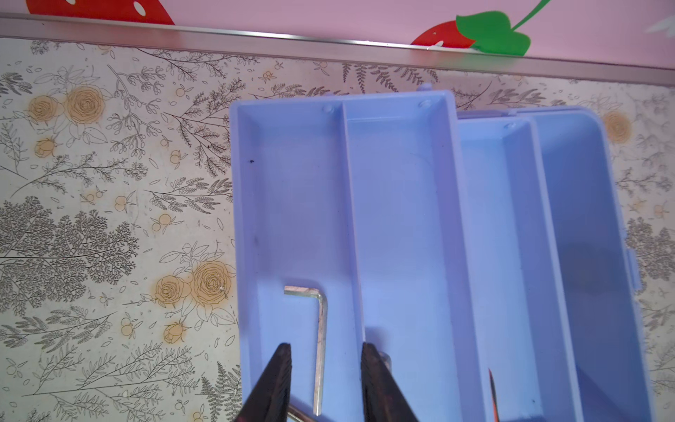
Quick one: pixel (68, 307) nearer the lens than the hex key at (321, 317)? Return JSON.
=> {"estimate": false}
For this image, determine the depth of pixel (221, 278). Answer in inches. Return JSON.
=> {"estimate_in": 9.6}
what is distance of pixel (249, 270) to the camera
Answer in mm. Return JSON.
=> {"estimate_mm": 128}
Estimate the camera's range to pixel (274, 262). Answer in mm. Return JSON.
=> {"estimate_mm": 138}
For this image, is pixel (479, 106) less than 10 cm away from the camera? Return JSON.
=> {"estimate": false}
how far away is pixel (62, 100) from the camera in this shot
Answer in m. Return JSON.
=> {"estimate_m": 0.250}
